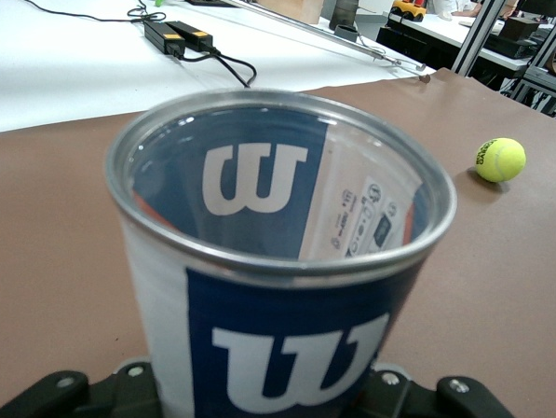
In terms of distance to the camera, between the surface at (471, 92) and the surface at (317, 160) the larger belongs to the surface at (471, 92).
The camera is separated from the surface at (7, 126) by 16.6 inches.
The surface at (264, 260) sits 2.4 inches from the camera.
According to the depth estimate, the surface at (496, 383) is 11.1 inches from the camera.
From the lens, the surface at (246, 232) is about 5.2 inches away.
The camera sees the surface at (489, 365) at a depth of 11.6 inches.
